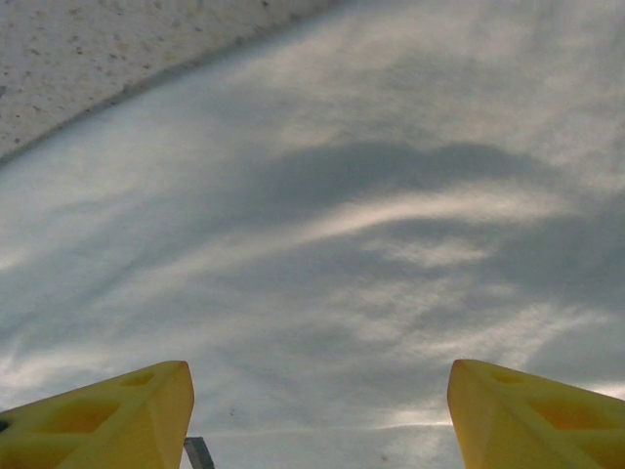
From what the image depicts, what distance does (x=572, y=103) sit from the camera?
4.44 inches

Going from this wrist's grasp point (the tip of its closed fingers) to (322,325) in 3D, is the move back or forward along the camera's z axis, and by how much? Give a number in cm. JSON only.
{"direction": "forward", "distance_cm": 5.2}

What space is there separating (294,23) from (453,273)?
0.331 feet

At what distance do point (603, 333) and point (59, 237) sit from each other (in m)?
0.216

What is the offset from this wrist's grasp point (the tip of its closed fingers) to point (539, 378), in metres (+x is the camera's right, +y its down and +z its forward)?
(0.045, -0.006, -0.015)

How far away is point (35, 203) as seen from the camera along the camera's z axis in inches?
6.77

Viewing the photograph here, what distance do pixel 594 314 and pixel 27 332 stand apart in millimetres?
240

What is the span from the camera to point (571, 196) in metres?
0.117

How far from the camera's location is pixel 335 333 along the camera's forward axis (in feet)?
0.473

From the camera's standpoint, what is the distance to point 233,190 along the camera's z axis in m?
0.146

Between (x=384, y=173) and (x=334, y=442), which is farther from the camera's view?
(x=334, y=442)

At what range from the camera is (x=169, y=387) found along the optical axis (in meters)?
0.081

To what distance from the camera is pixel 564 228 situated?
119 millimetres

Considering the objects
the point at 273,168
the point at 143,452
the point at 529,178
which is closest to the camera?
the point at 143,452

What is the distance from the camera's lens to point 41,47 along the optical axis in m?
0.158

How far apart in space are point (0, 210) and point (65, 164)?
1.82 inches

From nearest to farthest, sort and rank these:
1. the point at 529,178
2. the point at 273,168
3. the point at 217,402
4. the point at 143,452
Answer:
the point at 143,452, the point at 529,178, the point at 273,168, the point at 217,402

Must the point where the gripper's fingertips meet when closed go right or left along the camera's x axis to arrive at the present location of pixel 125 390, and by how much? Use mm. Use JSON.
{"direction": "left", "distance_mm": 39}

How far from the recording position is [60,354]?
0.599 ft

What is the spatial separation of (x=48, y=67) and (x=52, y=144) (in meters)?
0.031

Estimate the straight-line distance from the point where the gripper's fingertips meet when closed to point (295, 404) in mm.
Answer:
69

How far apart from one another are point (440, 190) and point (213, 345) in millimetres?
109

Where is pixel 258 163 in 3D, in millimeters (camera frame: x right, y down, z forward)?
(-21, -28, 141)

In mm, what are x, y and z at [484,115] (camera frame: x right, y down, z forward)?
(54, -39, 120)

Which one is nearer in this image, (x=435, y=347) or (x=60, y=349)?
(x=435, y=347)

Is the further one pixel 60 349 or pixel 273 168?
pixel 60 349

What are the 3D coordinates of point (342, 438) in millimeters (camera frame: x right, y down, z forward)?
(11, 79, 150)
